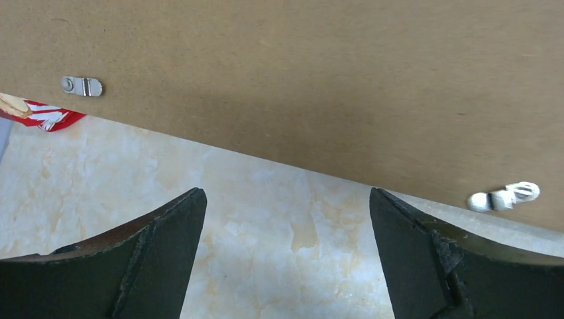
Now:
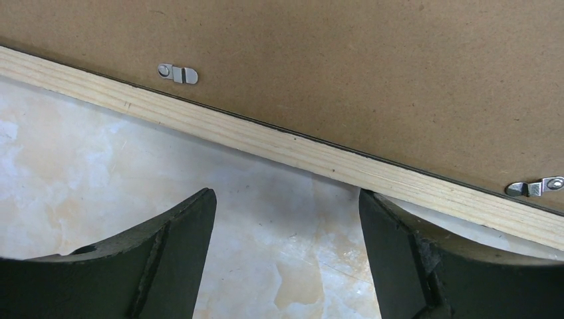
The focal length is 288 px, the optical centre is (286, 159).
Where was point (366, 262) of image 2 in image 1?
[340, 216]
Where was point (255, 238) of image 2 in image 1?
[277, 208]
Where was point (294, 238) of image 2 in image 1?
[299, 206]
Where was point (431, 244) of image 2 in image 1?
on the gripper
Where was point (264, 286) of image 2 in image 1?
[284, 238]
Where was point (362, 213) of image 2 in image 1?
on the gripper
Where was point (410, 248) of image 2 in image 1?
on the gripper
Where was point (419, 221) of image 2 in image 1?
on the gripper
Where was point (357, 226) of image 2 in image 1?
[332, 195]
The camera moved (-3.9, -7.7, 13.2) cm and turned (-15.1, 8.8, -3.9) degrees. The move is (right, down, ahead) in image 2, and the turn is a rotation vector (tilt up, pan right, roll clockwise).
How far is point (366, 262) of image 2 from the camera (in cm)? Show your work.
Same point in image 1: (340, 216)
Lens distortion: small
Corrected for the turn = (340, 216) rotated by (15.1, -8.8, 3.9) degrees = (293, 141)
Shift in y = 141 − 262 = -121 px
Pixels from centre = 141 − 159 = -18 px
Depth = (focal length × move down − pixels from centre × move ahead) / shift = (288 × (-7.7) − (-18) × 13.2) / (-121) = (-2217.6 − (-237.6)) / (-121) = -1980 / (-121) = 16.4 cm
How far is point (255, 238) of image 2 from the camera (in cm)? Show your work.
Same point in image 1: (277, 208)
Lens distortion: small
Corrected for the turn = (277, 208) rotated by (15.1, -8.8, 3.9) degrees = (231, 129)
Shift in y = 129 − 238 = -109 px
Pixels from centre = 129 − 159 = -30 px
Depth = (focal length × move down − pixels from centre × move ahead) / shift = (288 × (-7.7) − (-30) × 13.2) / (-109) = (-2217.6 − (-396)) / (-109) = -1821.6 / (-109) = 16.7 cm
